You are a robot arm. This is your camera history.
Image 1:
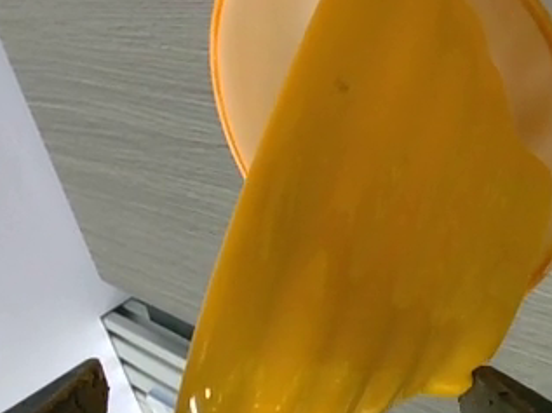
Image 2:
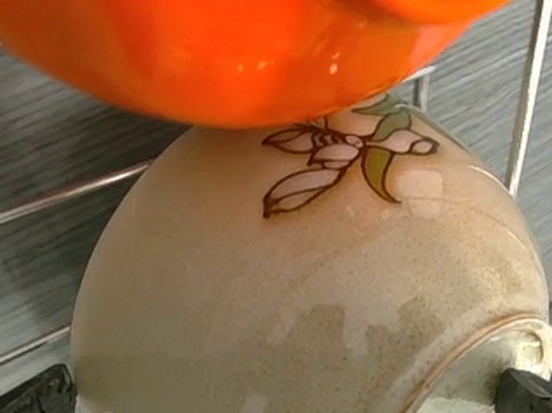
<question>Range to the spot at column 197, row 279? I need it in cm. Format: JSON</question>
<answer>{"estimate_cm": 12.1}</answer>
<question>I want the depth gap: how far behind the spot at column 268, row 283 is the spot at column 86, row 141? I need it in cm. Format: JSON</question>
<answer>{"estimate_cm": 4.2}</answer>
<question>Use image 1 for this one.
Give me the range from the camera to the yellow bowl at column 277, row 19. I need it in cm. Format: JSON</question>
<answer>{"estimate_cm": 17.0}</answer>
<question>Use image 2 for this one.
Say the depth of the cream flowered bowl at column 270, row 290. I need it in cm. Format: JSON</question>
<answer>{"estimate_cm": 11.7}</answer>
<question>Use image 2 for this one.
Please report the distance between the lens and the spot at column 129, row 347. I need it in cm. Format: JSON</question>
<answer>{"estimate_cm": 12.7}</answer>
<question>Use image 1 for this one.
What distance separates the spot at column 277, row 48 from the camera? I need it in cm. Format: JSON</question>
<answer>{"estimate_cm": 17.4}</answer>
